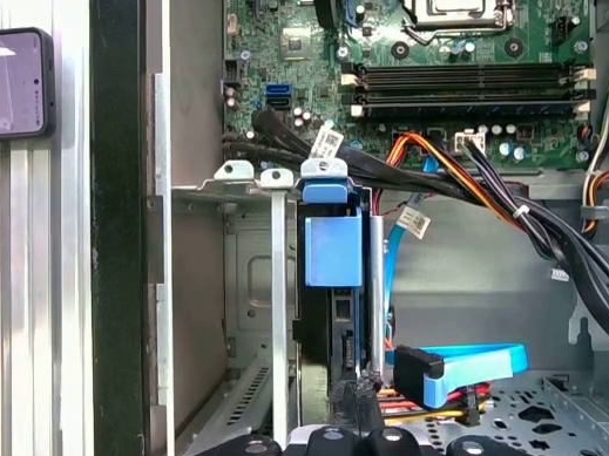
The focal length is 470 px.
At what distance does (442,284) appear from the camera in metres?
0.324

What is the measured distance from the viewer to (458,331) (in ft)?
1.059

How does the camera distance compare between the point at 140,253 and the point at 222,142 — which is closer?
the point at 140,253

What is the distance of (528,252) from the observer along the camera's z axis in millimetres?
317

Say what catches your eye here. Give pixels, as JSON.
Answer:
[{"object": "blue data cable", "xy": [467, 363]}]

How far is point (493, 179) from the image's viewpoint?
25.3 centimetres

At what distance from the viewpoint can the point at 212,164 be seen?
29.2 centimetres

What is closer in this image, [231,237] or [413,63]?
[413,63]

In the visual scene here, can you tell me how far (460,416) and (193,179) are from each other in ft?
0.570

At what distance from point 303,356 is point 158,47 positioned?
5.01 inches

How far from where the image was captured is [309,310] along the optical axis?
0.180 meters

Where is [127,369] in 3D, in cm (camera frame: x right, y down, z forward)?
(-6.2, 5.0, 16.5)

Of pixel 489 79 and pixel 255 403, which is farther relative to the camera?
pixel 489 79

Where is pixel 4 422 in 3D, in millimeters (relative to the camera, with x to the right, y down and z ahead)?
(-228, 148, 361)

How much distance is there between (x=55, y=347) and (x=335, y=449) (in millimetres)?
319

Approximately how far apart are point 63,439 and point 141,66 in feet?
1.038

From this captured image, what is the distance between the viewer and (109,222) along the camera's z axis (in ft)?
0.539

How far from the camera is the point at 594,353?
0.982 feet
